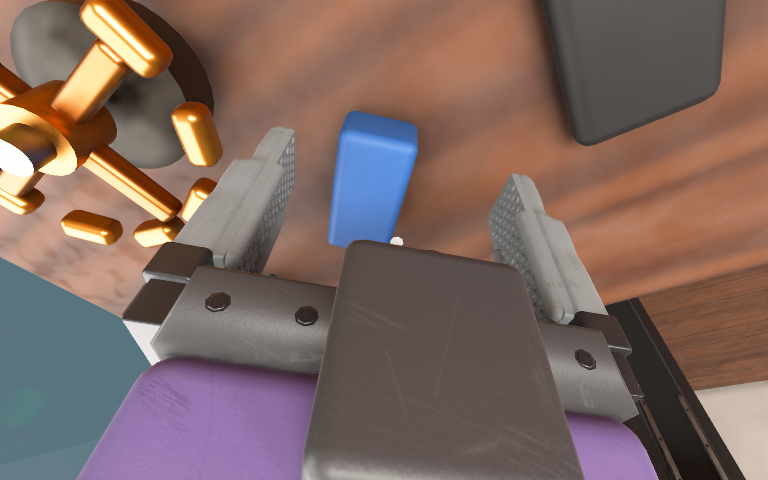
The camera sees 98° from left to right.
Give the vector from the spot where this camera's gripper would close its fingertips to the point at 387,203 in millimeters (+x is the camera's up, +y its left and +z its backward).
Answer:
(-9, 5, -31)

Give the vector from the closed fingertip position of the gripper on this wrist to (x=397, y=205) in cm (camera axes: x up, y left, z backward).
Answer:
(-1.0, 0.0, -3.2)

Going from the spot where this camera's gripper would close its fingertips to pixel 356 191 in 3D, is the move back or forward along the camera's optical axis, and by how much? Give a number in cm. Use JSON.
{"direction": "forward", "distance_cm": 2.6}

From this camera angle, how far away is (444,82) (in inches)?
6.66

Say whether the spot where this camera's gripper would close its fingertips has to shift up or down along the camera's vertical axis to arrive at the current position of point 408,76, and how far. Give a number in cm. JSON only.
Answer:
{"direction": "up", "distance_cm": 5.3}

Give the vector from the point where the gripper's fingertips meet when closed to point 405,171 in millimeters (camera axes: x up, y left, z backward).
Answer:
(6, -4, -16)

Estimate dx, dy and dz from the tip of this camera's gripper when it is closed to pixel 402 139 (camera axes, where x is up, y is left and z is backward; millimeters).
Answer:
(21, -2, -10)

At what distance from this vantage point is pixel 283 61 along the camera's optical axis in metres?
0.167

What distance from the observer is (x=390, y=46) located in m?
0.160

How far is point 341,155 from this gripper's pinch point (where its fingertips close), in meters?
0.034

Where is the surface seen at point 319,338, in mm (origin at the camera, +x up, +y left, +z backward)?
(-19, 13, -66)

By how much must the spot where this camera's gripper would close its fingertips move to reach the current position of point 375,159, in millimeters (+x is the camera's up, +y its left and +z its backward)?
(11, 11, -12)

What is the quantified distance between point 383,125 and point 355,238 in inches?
2.73

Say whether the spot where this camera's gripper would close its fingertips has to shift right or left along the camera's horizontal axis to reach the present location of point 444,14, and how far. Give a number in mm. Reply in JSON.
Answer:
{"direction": "right", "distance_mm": 20}

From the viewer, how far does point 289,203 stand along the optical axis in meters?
0.229

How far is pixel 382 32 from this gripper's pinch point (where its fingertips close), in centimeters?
6.8

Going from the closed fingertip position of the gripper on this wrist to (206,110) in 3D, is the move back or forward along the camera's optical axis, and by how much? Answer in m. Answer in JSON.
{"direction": "back", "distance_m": 0.040}

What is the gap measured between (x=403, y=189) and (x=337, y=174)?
1.41 inches

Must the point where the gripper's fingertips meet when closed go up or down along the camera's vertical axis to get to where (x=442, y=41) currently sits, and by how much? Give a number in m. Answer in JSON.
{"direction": "up", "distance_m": 0.064}

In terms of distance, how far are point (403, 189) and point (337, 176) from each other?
36 millimetres
